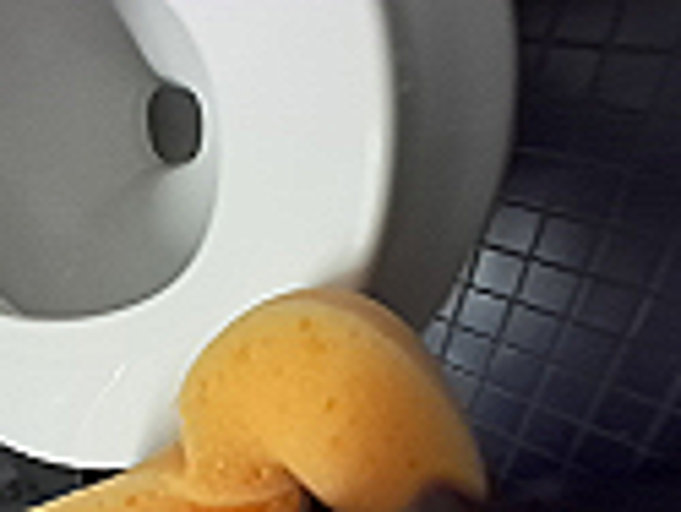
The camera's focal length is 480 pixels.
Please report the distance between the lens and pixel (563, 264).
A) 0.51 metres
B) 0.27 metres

A)

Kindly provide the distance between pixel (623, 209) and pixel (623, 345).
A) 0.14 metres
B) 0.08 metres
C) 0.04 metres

A)

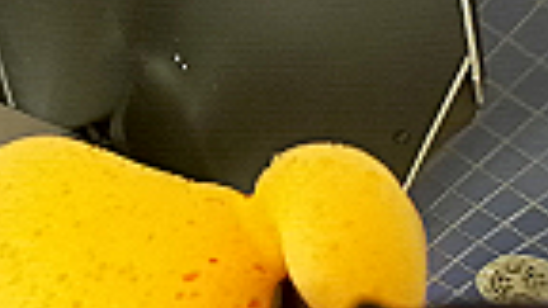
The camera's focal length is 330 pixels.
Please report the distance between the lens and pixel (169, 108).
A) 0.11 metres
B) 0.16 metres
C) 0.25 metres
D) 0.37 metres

C)

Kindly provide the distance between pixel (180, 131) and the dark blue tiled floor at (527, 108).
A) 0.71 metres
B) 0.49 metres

B)

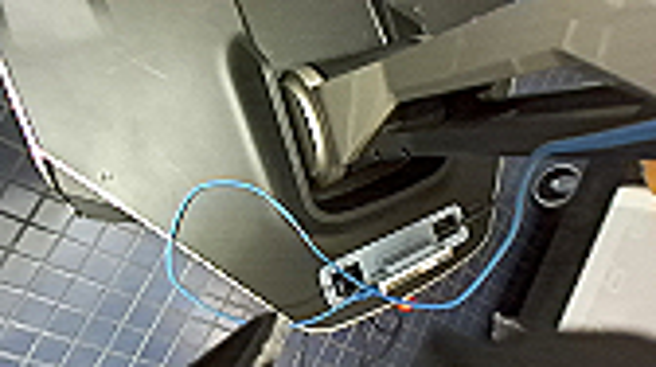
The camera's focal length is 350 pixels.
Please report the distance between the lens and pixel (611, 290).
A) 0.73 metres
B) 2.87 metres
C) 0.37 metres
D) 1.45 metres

A)

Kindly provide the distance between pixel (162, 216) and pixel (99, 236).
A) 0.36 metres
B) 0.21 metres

A)

